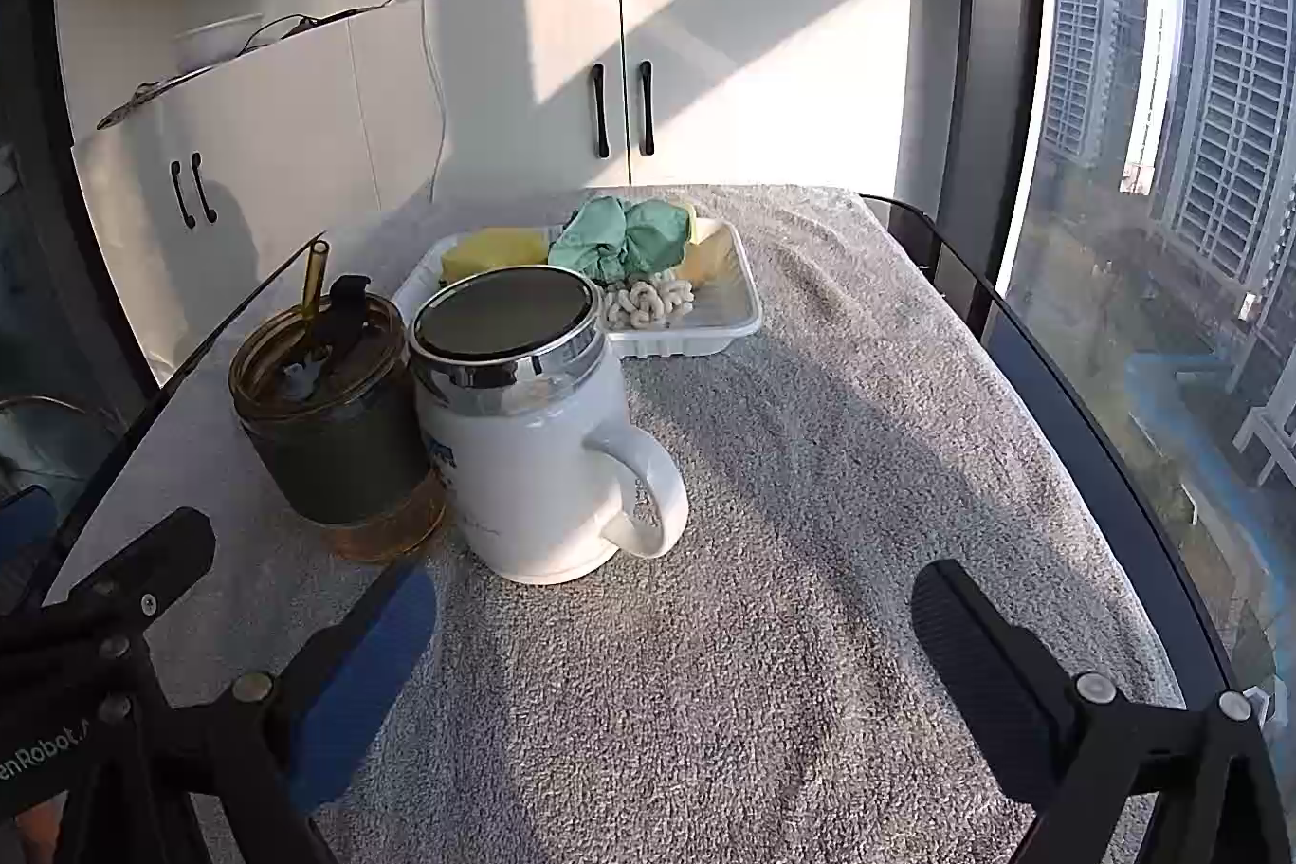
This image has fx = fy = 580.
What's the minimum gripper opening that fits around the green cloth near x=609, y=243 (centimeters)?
~5.7 cm
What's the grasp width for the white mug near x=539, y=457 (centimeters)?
~8.0 cm
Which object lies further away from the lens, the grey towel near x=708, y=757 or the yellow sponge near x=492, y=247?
The yellow sponge
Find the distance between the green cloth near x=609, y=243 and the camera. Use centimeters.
~37.8 cm
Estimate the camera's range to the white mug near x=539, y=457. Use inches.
~8.1 in
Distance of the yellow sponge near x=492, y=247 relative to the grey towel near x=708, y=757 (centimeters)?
~37.3 cm
